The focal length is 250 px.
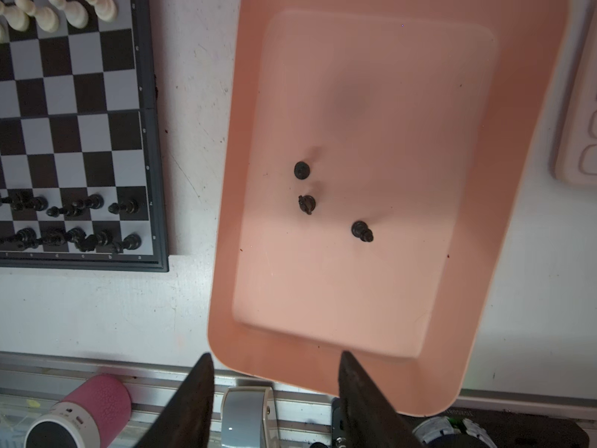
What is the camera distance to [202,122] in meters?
0.206

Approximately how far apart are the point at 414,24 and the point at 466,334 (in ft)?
0.684

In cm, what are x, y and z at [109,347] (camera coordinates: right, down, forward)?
(-19.8, 12.1, 24.4)

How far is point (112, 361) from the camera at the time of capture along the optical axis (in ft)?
0.813

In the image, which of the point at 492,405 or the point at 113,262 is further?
the point at 492,405

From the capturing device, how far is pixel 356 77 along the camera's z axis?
0.640ft

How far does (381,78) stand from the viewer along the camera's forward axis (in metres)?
0.195

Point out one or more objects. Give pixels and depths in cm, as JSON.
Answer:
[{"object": "pink tray", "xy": [246, 116], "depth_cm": 18.7}]

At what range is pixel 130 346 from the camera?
24.2 cm

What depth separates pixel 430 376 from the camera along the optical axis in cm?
21.3

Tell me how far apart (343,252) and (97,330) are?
0.857ft

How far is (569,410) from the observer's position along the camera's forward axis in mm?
230

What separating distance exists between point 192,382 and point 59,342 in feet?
0.960

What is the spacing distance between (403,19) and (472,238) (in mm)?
155

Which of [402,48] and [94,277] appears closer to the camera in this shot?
[402,48]

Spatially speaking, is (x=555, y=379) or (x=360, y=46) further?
(x=555, y=379)

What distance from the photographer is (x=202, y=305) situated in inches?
9.11

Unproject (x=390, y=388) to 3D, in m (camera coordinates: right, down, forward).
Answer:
(0.073, 0.125, 0.213)
